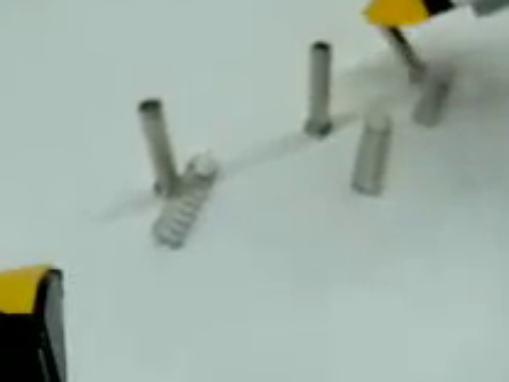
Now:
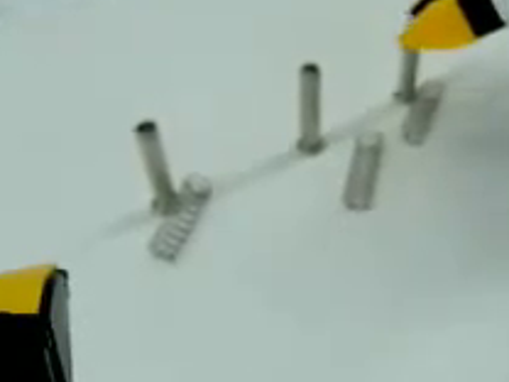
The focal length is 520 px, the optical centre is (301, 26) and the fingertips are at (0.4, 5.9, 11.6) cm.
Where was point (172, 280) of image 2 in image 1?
[178, 264]
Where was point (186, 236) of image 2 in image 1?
[191, 220]
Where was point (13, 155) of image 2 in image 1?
[11, 134]
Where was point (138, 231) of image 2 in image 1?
[141, 214]
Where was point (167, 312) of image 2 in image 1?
[173, 296]
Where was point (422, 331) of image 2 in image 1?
[432, 321]
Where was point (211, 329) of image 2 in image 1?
[218, 318]
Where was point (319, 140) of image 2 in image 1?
[328, 122]
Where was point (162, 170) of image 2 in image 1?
[167, 151]
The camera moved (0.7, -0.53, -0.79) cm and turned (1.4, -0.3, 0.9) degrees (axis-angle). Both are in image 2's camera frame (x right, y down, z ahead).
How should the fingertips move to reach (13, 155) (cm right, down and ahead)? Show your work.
In image 1: (11, 134)
Lens distortion: too large to triangulate
Estimated depth ≈ 29.9 cm
Right of the camera ≈ -19.1 cm
Down from the camera ≈ 8.5 cm
Offset = (right, down, depth) - fingertips = (-19.1, 8.5, 29.9) - (0.4, 5.9, 11.6) = (-19.5, 2.6, 18.3) cm
Between the fingers? no
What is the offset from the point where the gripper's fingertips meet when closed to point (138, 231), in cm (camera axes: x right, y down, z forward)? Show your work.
In image 1: (141, 214)
Lens distortion: too large to triangulate
Estimated depth ≈ 25.4 cm
Right of the camera ≈ -8.8 cm
Down from the camera ≈ 11.0 cm
Offset = (right, down, depth) - fingertips = (-8.8, 11.0, 25.4) - (0.4, 5.9, 11.6) = (-9.2, 5.1, 13.8) cm
Between the fingers? no
